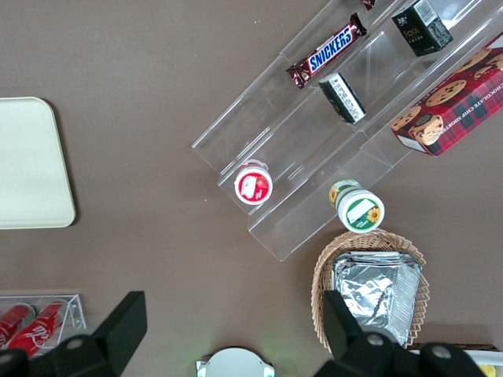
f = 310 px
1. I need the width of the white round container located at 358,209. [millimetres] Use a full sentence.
The white round container located at 358,209 is approximately 48 mm in width.
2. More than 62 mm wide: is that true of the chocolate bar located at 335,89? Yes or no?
No.
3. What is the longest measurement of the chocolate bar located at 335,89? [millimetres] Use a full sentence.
The span of the chocolate bar located at 335,89 along its longest direction is 72 mm.
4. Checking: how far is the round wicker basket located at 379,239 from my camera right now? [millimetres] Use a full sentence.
Relative to the camera, the round wicker basket located at 379,239 sits at a depth of 617 mm.
